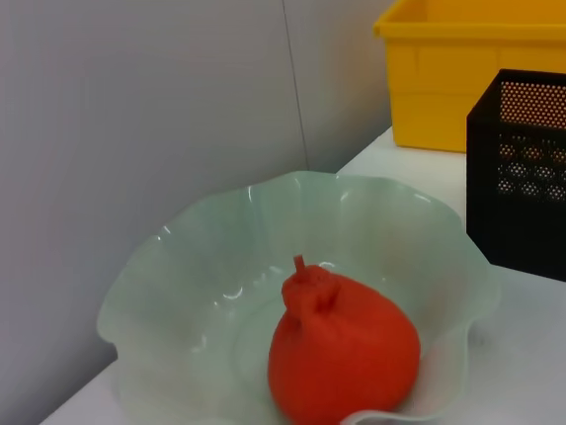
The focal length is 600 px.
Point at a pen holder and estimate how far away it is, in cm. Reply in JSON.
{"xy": [538, 126], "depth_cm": 33.2}
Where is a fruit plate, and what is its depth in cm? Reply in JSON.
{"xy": [192, 310], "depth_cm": 37.5}
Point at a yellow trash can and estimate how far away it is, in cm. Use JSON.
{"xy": [459, 27], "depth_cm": 44.4}
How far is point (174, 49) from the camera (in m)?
0.398
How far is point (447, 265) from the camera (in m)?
0.348
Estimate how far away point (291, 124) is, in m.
0.518
